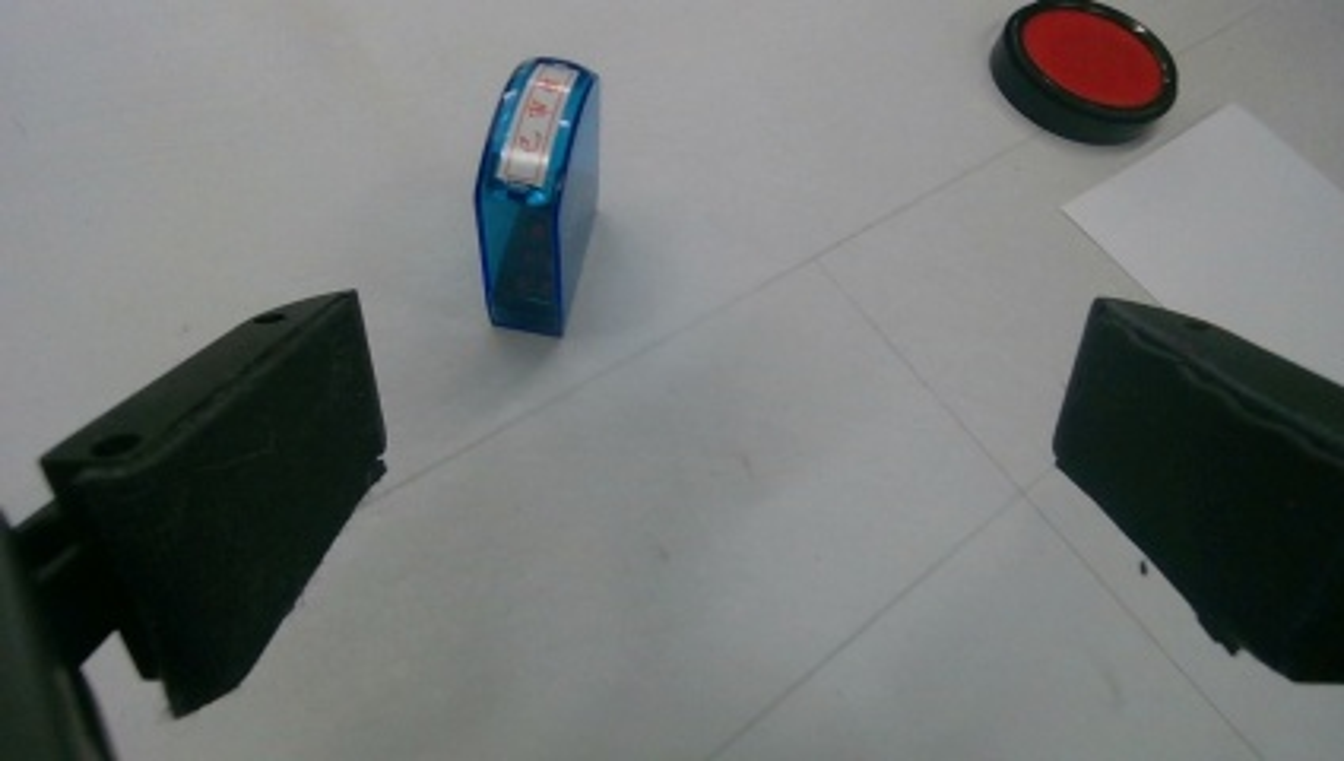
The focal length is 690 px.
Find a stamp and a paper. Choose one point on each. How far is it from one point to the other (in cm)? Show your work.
Stamp: pixel (537, 198), depth ≈ 14.9 cm
Paper: pixel (1218, 204), depth ≈ 25.1 cm
Gap in the image plane ≈ 23.2 cm
Depth gap = 25.1 - 14.9 = 10.2 cm
Straight-line distance = √(gap in the image plane² + depth gap²) = √(23.2² + 10.2²) = 25.3 cm
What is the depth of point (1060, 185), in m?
0.247
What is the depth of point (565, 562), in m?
0.166
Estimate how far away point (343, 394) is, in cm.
8.2
